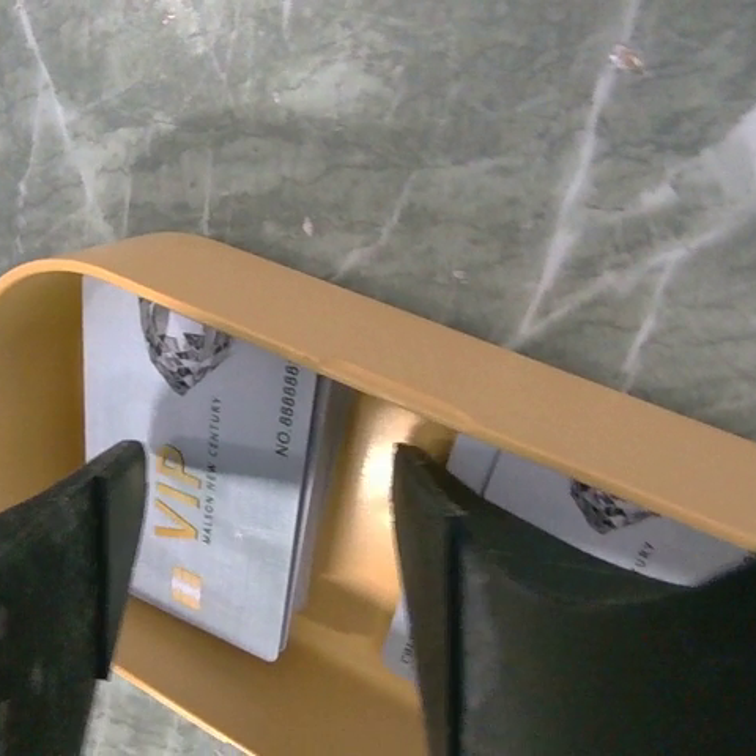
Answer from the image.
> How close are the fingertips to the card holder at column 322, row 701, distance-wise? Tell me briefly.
67 mm away.
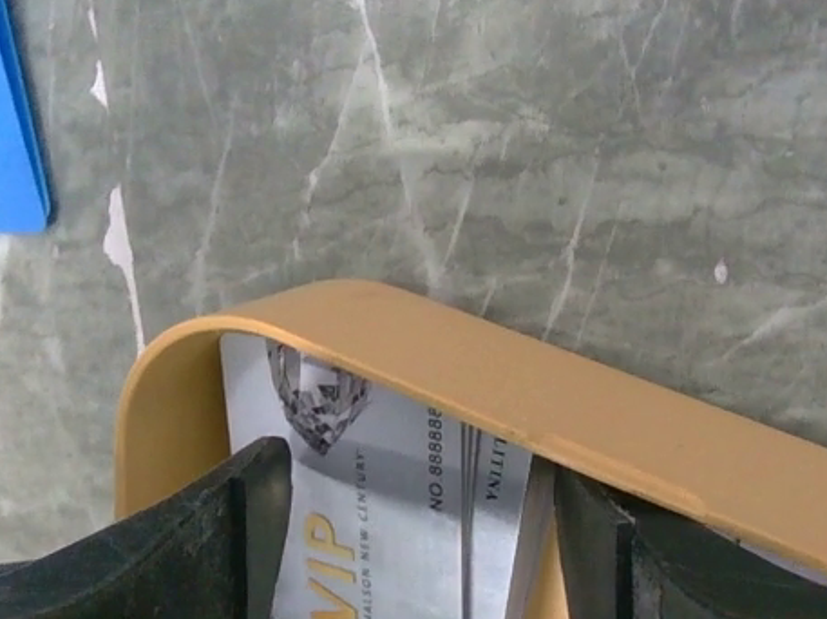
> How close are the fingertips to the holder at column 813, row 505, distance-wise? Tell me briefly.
69 mm away.
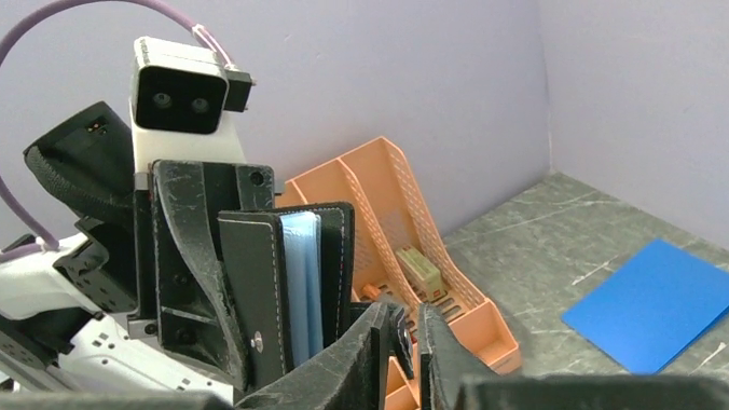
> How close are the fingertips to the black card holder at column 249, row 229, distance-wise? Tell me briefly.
78 mm away.
